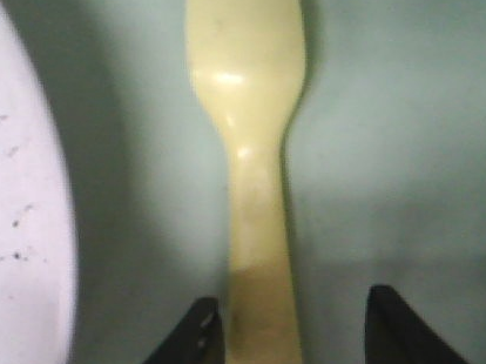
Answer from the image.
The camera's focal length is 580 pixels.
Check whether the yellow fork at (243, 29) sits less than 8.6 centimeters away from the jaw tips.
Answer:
yes
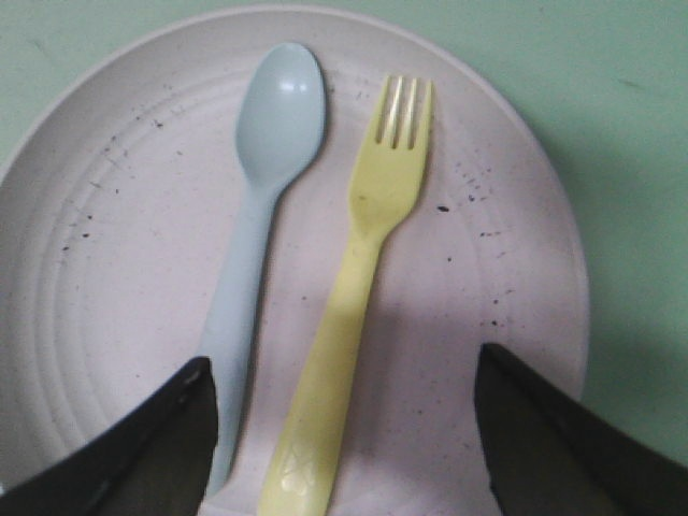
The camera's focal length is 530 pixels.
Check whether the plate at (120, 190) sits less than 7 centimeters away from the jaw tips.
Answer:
no
